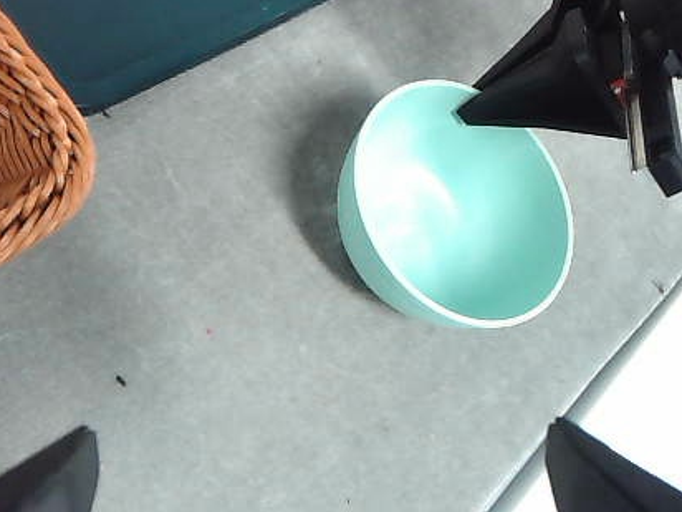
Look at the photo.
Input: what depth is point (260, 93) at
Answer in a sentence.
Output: The photo places point (260, 93) at a depth of 15.0 inches.
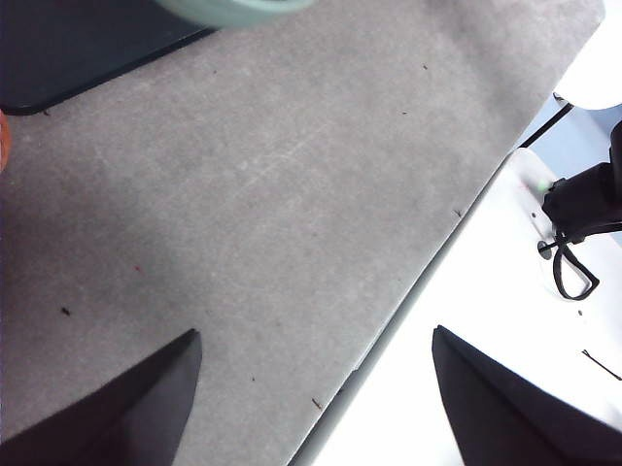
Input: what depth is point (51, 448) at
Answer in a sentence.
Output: The photo places point (51, 448) at a depth of 2.8 inches.
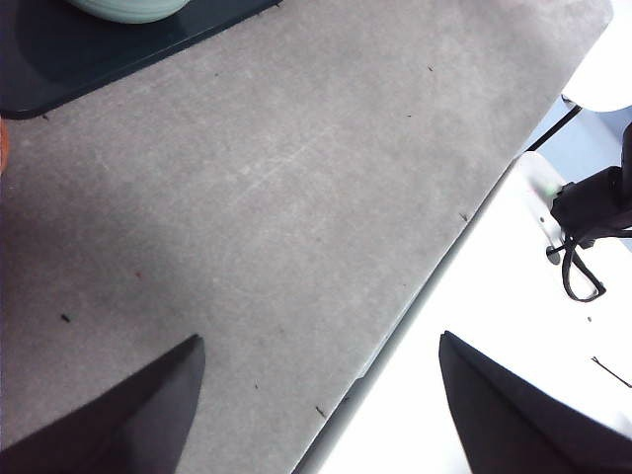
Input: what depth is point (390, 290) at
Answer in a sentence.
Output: The photo places point (390, 290) at a depth of 13.5 inches.
